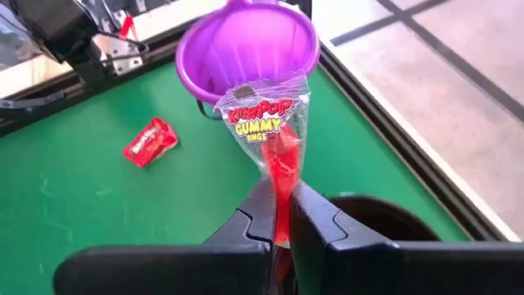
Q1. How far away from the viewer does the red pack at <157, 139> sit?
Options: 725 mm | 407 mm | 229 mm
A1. 407 mm

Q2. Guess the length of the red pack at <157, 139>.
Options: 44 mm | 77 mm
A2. 77 mm

